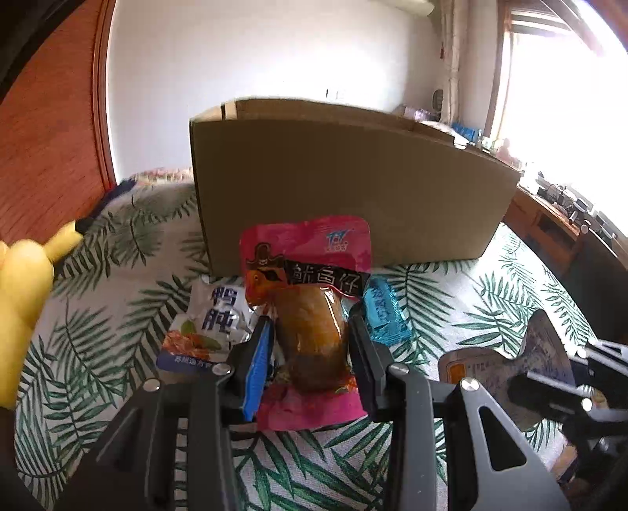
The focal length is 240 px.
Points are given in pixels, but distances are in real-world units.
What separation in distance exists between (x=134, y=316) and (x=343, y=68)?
2.123 m

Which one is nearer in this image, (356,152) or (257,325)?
(257,325)

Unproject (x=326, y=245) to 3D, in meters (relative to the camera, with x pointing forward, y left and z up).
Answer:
(0.126, -0.007, 0.008)

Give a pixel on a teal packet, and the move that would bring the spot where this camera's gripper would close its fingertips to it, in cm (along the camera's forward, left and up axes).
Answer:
(385, 315), offset (2.6, -5.0, -0.2)

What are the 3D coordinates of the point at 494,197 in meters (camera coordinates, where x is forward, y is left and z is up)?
(0.184, -0.182, 0.064)

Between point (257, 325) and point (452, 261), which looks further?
point (452, 261)

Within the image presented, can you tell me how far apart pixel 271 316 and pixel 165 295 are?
10.4 cm

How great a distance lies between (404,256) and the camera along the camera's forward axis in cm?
21.4

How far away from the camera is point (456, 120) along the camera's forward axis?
149.7 centimetres

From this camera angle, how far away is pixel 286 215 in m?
0.158

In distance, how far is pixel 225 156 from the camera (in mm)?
122

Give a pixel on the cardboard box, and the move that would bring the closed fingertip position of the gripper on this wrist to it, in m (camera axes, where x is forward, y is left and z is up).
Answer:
(353, 189), offset (0.023, -0.028, 0.082)

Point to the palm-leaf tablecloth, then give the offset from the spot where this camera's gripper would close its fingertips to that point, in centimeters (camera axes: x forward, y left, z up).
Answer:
[451,299], offset (6.3, -12.9, 0.0)

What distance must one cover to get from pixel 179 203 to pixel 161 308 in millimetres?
175

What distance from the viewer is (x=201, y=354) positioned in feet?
0.385

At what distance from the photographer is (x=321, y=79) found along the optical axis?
152.1 centimetres

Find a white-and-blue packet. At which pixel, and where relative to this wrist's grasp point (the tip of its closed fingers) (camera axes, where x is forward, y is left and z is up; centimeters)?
(212, 326), offset (0.0, 5.9, -0.4)

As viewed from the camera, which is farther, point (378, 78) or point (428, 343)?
point (378, 78)

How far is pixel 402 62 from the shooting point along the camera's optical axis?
148.5 cm

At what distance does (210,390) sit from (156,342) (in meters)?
0.099

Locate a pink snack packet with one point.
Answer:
(310, 315)

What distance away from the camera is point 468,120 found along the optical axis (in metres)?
1.422
